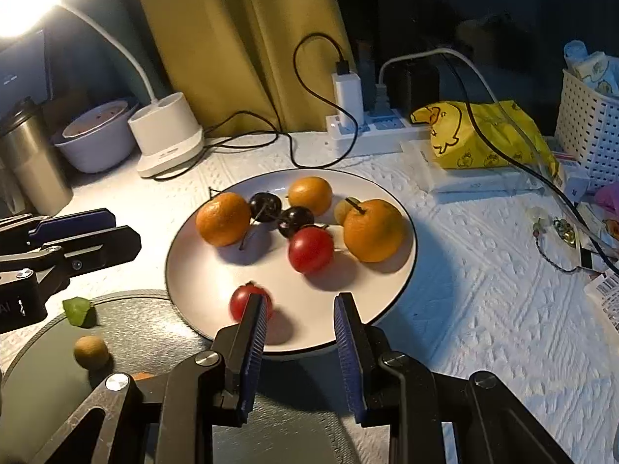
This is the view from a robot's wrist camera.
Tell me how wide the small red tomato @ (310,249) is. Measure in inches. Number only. 1.2
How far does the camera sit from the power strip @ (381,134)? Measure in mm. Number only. 315
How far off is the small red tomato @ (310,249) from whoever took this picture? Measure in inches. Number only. 7.7
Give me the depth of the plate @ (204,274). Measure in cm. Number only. 21.8
